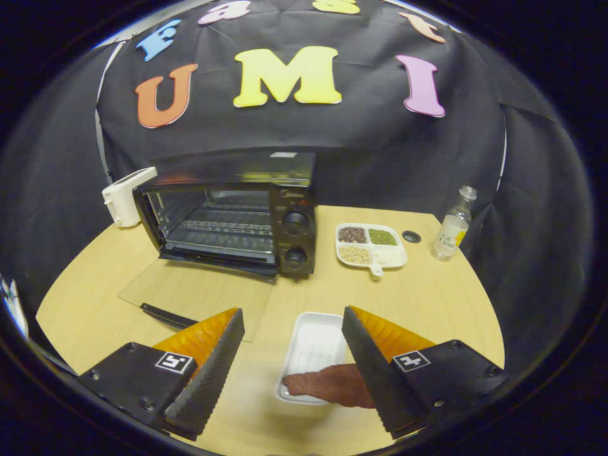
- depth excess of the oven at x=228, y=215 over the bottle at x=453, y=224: 6 inches
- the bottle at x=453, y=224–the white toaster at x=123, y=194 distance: 36 inches
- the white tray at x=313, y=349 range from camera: 10 inches
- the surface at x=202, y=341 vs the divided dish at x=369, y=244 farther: the divided dish at x=369, y=244
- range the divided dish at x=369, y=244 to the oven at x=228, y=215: 14 inches
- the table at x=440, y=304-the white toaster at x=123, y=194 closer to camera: the table
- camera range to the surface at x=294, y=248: 13 inches
